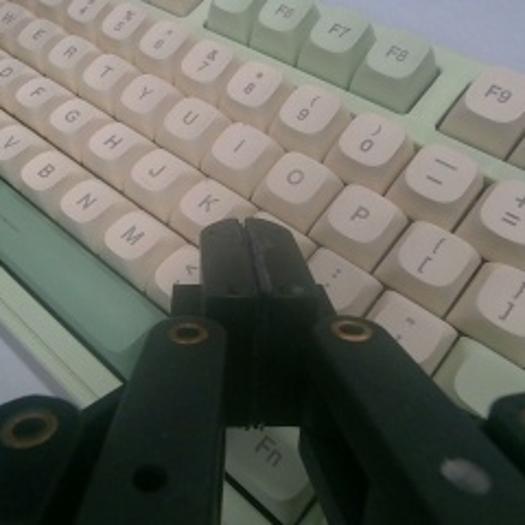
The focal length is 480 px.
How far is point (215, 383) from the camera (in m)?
0.06
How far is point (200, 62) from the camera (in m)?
0.14
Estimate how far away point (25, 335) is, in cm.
12.2
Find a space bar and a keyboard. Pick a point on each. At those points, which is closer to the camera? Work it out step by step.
Space bar: pixel (86, 296), depth ≈ 11.8 cm
Keyboard: pixel (62, 127), depth ≈ 14.5 cm
Comparison: 11.8 < 14.5
Answer: space bar
